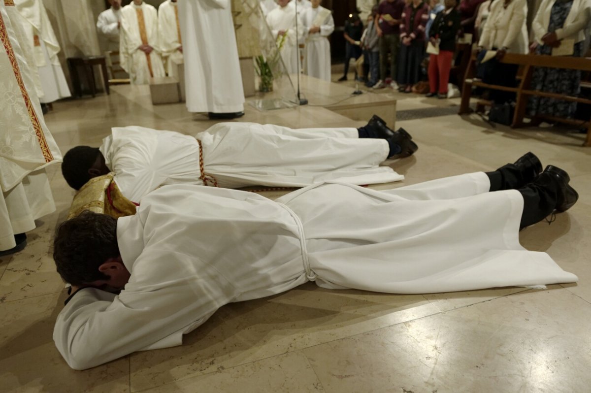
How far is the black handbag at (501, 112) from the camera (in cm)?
580.9
